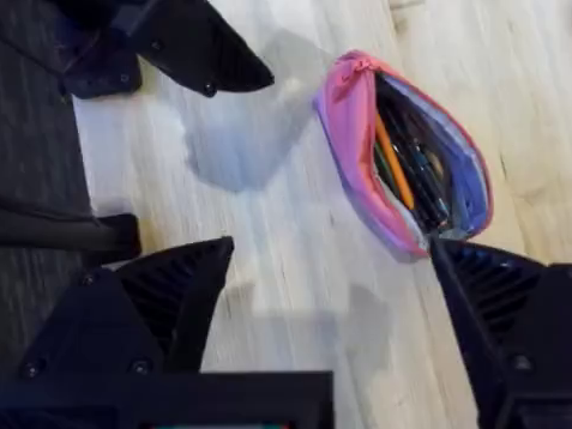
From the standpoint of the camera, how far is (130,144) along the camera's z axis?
1.551 ft

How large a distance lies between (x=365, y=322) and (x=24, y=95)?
1.330m

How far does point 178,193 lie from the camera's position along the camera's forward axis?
0.470 meters

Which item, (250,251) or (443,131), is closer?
(443,131)

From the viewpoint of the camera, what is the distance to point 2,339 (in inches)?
50.84

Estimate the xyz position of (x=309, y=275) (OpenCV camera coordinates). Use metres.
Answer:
(0.026, 0.064, 0.467)

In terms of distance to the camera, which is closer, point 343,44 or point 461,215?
point 461,215

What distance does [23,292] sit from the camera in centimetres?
130.9

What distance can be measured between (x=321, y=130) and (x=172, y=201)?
0.177 metres

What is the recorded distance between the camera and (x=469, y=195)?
43.0cm

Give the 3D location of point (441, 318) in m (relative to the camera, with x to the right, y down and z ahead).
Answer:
(0.171, 0.114, 0.468)

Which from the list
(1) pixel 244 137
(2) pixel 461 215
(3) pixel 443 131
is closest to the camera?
(3) pixel 443 131

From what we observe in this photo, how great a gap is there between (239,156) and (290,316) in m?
0.179

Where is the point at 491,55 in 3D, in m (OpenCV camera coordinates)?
(0.245, -0.191, 0.503)

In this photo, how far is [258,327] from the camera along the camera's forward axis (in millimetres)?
460

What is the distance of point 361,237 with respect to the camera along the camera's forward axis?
0.474m

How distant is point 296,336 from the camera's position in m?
0.461

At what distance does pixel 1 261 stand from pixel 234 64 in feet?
4.310

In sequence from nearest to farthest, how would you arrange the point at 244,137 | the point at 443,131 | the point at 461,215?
1. the point at 443,131
2. the point at 461,215
3. the point at 244,137

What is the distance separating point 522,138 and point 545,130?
3.2 cm

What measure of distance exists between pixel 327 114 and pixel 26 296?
3.912 ft

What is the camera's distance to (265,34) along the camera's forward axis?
0.492 meters
